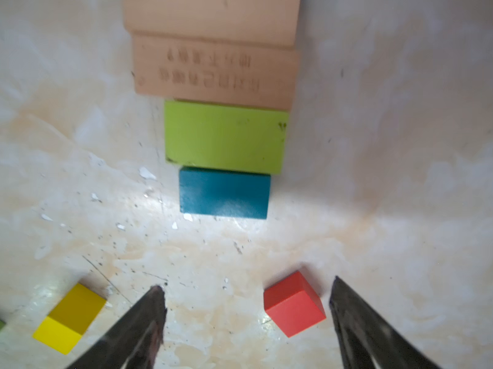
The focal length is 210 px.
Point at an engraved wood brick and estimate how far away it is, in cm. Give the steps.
Location: (186, 69)
Endpoints: (133, 64), (295, 80)
Size in the image = sqrt((295 - 133)^2 + (80 - 64)^2) = 163 px
Physical size ≈ 7.5 cm
Depth = focal length * physical size / size in the image = 210 * 7.5 / 163 = 9.7 cm
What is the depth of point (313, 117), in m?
0.114
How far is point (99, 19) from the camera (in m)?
0.103
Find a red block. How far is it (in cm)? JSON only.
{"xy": [293, 306], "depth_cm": 13.6}
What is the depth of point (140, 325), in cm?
7.8
